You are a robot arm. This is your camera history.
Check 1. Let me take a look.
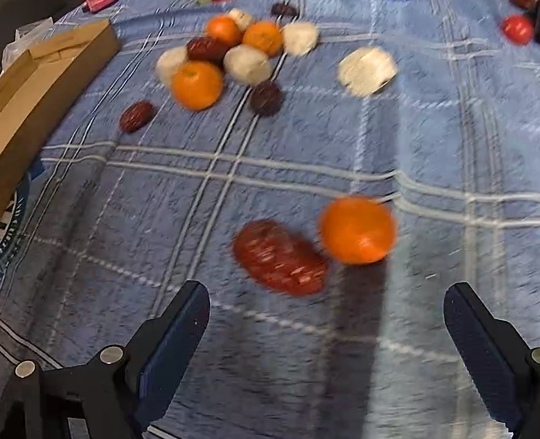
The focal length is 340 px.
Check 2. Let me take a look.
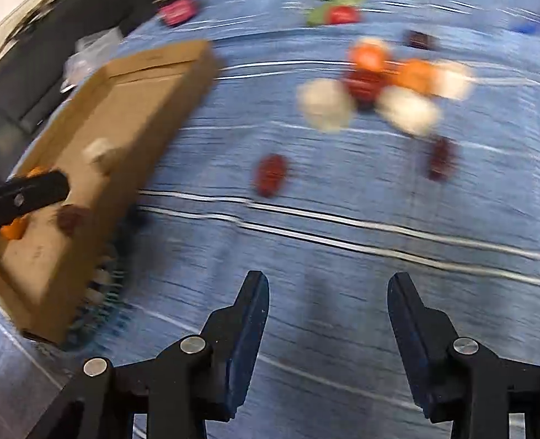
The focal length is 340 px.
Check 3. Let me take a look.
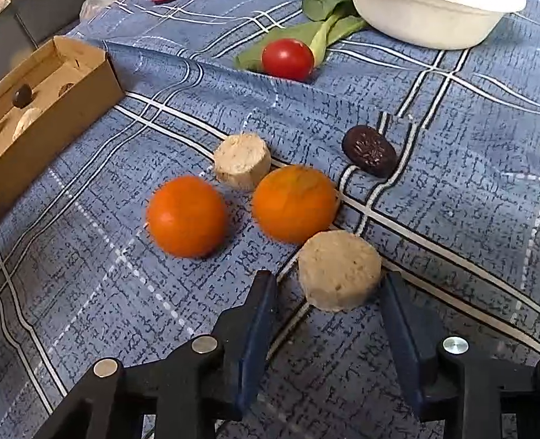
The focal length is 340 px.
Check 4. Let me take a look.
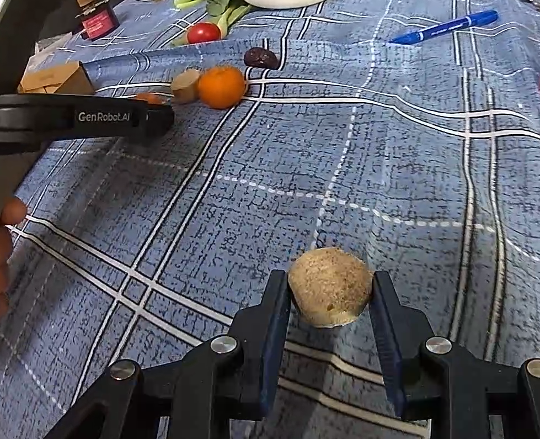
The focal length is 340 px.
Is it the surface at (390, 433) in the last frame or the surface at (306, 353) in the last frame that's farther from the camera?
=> the surface at (306, 353) in the last frame
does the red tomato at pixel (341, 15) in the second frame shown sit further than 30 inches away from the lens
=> no
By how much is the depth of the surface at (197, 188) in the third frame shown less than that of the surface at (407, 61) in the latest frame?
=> 2.7 inches
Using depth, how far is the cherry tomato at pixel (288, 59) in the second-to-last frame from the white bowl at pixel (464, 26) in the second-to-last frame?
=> 4.6 inches
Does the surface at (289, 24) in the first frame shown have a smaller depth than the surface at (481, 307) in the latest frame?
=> no
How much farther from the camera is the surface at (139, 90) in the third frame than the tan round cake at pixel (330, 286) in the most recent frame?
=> 5.1 inches
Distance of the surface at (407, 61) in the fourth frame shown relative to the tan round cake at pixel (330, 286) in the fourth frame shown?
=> 7.1 inches
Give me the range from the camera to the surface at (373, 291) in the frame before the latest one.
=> 4.3 inches
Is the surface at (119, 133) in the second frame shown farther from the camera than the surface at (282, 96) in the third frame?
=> yes
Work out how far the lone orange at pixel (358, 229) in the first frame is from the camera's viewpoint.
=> 5.3 inches
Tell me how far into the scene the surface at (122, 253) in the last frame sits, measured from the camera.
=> 7.0 inches
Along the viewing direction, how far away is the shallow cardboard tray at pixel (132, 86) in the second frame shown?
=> 15.2 inches
